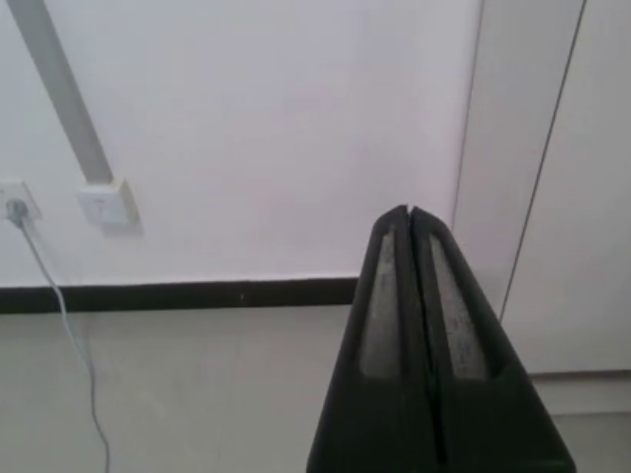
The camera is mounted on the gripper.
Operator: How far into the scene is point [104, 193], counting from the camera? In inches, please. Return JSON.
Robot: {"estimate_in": 29.8}
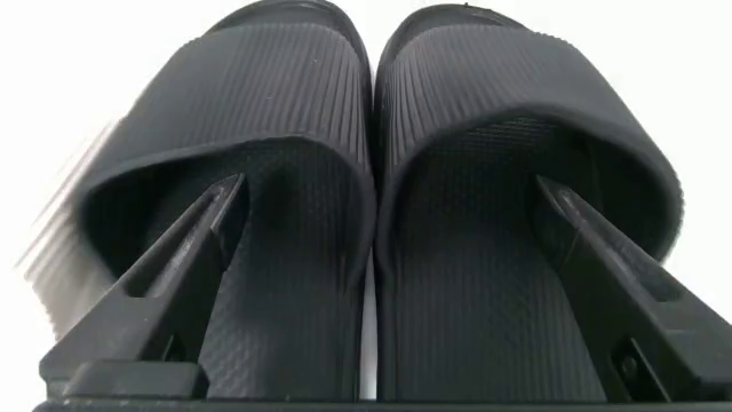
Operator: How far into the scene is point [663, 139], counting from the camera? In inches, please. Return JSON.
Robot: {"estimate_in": 8.5}
